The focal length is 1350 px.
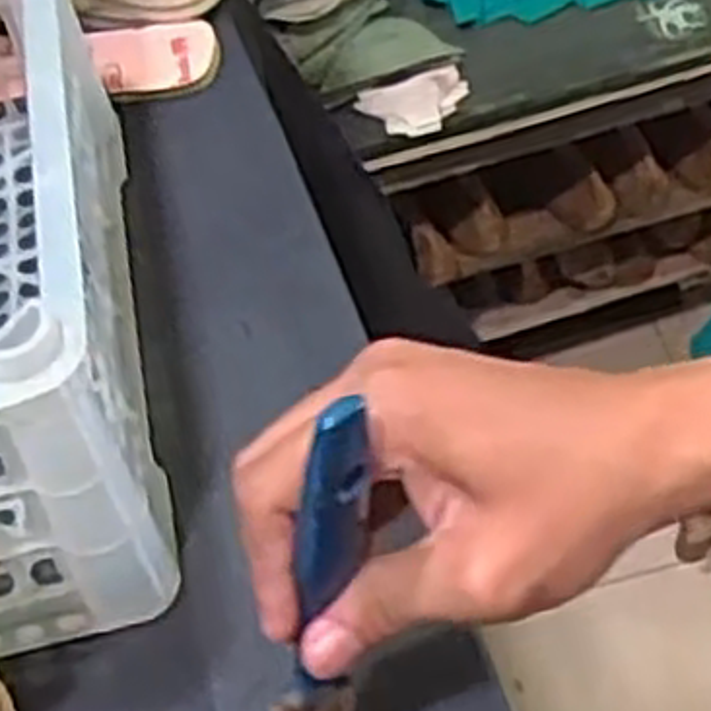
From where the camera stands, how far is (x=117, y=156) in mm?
682

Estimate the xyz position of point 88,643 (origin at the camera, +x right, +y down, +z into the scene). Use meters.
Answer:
(-0.099, 0.106, 0.521)

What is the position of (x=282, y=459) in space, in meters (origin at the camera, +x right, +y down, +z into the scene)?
(-0.020, 0.028, 0.381)

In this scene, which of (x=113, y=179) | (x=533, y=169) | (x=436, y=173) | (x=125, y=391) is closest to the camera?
(x=125, y=391)

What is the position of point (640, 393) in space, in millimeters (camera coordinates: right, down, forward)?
(82, 11, 391)

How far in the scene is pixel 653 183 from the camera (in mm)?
1230

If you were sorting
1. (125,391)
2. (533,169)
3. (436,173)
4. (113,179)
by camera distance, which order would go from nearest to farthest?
(125,391), (113,179), (436,173), (533,169)

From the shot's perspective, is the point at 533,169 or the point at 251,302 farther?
the point at 533,169

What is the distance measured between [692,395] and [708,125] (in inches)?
35.50

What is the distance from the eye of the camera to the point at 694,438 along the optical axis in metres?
0.381

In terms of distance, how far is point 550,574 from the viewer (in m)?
0.373

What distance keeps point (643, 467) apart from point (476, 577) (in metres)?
0.056

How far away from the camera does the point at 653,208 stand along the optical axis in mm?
1268

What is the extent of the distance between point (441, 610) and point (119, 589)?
0.586 feet

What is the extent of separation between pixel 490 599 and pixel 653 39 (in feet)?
2.643

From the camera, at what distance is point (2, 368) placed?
0.416 metres

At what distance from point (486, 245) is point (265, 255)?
65.3cm

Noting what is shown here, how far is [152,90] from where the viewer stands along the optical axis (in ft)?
2.337

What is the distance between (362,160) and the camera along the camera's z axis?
3.459 feet

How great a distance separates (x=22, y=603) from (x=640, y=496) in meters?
0.252

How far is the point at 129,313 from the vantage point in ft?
2.024

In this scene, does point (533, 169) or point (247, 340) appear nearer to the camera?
point (247, 340)
